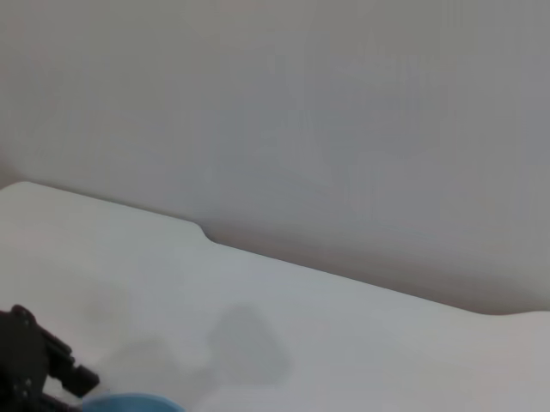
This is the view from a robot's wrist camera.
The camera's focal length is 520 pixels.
i need the depth for point [150, 187]
No need to be exact.
Answer: 61cm.
Please report the distance between the lens and point [307, 385]. No need to be exact.
Answer: 41cm.
Can you tell if point [397, 218] is more than 100cm away from the camera? Answer yes or no.
Answer: No.
How far does point [331, 131] lie from the point of view of this shot? No need to be exact.
Answer: 44cm.
For this photo, is point [239, 35] or point [180, 276] closer to the camera?
Answer: Point [239, 35].
Work out how far point [175, 389] is from the camera's viewpoint. No need to be exact.
Answer: 42cm.
What's the as-the-crow-flies distance from point [175, 389] to point [397, 218]? No need to be exact.
Answer: 24cm.
